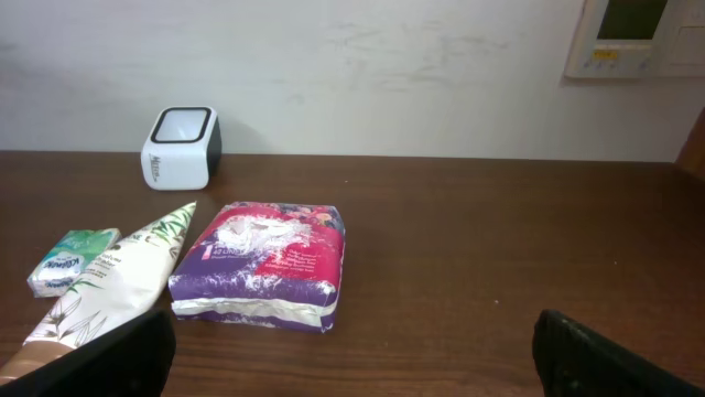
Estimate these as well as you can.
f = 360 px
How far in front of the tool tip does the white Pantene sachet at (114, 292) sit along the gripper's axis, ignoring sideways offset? 154 mm.
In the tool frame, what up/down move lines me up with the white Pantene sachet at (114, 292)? Down by 117 mm.
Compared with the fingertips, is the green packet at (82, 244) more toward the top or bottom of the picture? Top.
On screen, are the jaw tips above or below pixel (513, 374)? Above.
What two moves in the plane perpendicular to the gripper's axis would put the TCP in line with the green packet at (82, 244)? Left by 265 mm, down by 116 mm.
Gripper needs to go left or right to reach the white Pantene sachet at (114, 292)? Left.
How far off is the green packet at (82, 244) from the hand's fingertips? Approximately 366 mm.
